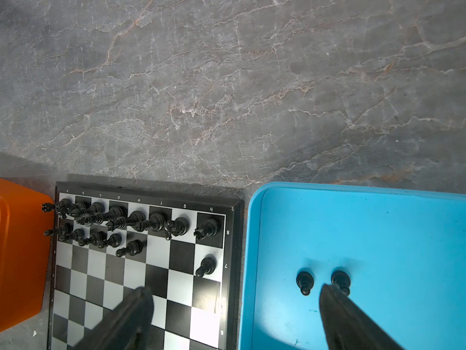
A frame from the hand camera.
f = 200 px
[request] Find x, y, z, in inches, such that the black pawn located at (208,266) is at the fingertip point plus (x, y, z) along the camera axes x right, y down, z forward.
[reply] (-1.0, 1.1, 4.2)
